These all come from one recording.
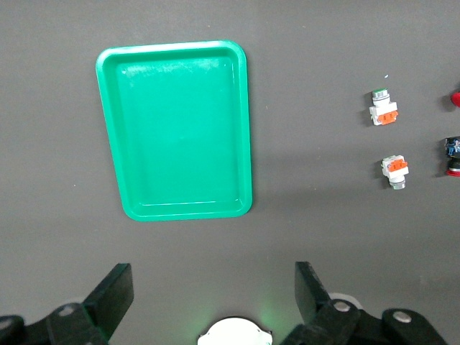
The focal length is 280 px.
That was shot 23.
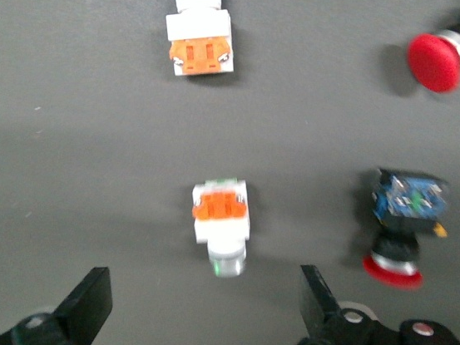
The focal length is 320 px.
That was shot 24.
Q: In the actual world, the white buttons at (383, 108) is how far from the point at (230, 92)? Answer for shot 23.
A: 0.282 m.
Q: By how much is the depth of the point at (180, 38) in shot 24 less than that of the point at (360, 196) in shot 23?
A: 0.400 m.
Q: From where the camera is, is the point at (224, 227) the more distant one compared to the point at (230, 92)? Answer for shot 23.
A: Yes.
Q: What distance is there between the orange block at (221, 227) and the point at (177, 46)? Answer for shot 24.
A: 0.118 m.
